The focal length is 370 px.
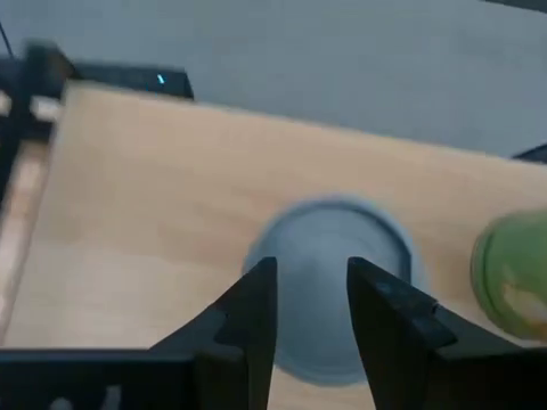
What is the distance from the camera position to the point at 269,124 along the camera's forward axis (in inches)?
7.81

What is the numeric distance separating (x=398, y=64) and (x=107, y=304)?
1.368 m

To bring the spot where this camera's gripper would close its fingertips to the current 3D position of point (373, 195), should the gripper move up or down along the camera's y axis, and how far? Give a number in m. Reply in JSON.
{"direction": "up", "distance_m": 0.024}

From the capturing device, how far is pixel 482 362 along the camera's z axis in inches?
1.84

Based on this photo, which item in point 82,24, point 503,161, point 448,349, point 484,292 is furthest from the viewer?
point 82,24

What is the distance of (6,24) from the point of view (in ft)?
4.096

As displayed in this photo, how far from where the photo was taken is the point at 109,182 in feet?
0.617

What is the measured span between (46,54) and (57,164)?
0.052m

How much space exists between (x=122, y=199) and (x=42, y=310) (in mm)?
63

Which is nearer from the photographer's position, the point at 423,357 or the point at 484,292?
the point at 423,357

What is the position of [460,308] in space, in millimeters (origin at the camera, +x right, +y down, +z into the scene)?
(96, 53, 187)

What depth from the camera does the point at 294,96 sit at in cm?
126.2

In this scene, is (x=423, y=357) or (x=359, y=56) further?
(x=359, y=56)

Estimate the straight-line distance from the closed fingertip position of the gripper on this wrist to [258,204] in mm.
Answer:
87

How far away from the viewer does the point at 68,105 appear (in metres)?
0.193

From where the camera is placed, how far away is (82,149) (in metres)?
0.190

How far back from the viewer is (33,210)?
0.183m

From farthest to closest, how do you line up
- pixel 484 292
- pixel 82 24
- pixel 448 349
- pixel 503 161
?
pixel 82 24, pixel 503 161, pixel 484 292, pixel 448 349

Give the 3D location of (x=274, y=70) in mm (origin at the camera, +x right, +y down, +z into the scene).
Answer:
(3, -464, 1277)

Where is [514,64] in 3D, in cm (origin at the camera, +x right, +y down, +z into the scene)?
(89.2, -52.1, 134.3)

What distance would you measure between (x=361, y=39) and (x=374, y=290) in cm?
141.7

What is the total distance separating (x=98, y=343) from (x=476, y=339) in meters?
0.168

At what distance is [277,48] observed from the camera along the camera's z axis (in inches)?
51.00

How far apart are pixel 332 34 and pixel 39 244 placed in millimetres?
1340

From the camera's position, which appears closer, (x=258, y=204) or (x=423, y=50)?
(x=258, y=204)

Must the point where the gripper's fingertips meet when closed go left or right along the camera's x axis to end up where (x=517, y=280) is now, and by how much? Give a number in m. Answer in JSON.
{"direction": "right", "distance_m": 0.093}

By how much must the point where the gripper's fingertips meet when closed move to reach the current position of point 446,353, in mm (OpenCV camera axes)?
(13, 4, -53)
